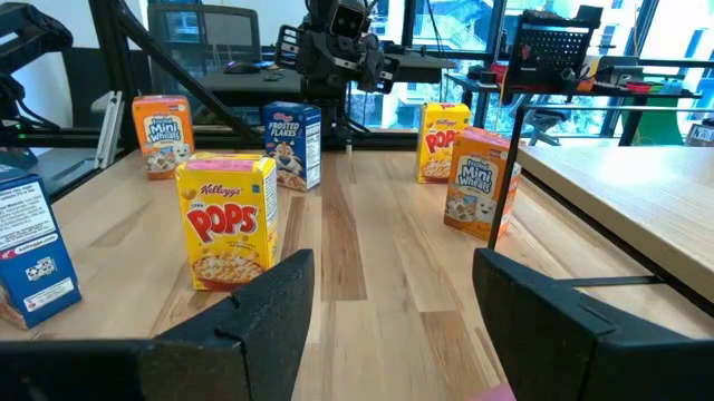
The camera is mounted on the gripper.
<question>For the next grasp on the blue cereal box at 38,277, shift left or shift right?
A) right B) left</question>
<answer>B</answer>
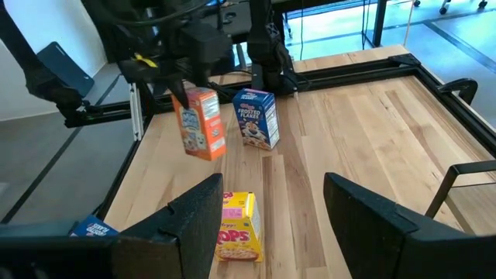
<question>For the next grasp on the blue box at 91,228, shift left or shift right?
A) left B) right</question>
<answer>A</answer>
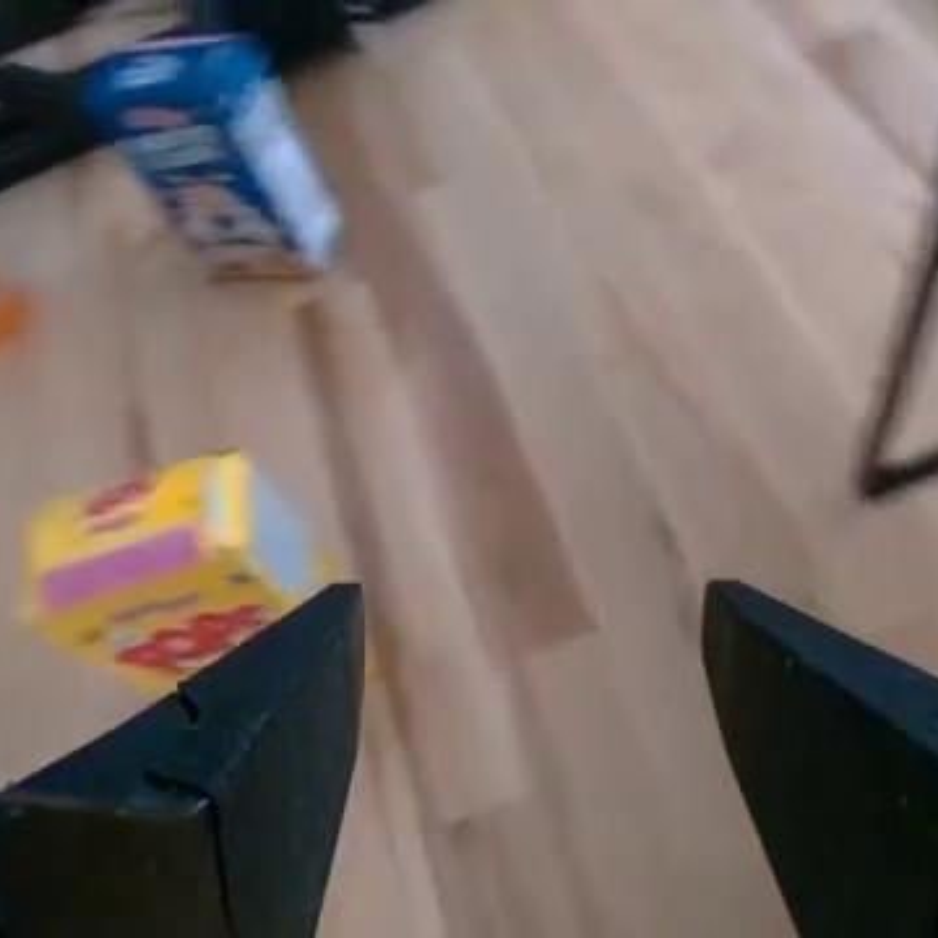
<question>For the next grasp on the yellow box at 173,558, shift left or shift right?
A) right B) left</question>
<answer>B</answer>
